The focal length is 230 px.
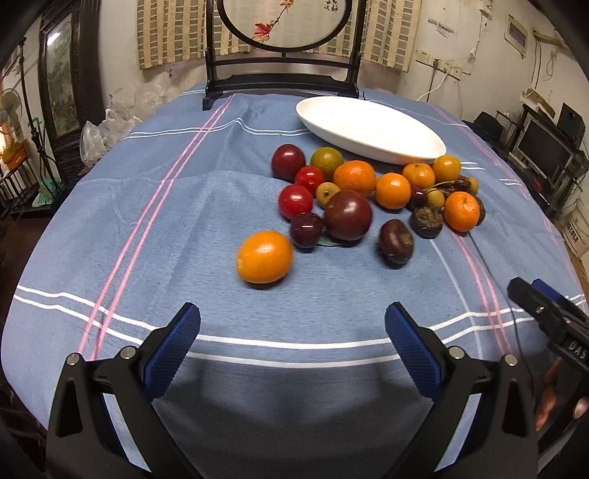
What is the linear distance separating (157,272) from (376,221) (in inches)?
7.71

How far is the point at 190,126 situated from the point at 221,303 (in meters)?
0.326

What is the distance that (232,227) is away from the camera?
0.185m

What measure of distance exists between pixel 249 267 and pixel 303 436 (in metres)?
0.107

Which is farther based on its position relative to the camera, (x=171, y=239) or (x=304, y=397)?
(x=171, y=239)

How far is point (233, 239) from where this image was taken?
0.585 feet

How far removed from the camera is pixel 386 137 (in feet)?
1.085

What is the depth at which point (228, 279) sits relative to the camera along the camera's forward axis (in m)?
0.156

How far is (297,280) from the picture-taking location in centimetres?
15.9

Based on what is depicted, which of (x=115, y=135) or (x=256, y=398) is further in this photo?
(x=115, y=135)

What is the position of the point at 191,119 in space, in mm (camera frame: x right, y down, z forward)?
(-186, -227, 346)

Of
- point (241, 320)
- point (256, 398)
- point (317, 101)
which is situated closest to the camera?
point (256, 398)

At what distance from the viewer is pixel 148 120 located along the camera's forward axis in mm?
342

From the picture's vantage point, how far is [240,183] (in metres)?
0.216

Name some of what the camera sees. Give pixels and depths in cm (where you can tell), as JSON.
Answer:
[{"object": "empty white oval dish", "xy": [372, 127], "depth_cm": 35.2}, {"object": "black-framed round embroidered screen", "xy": [284, 44]}]

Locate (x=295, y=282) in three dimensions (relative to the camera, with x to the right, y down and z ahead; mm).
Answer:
(3, 29, 158)

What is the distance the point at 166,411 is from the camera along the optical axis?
0.089m

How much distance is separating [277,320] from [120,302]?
12.1cm
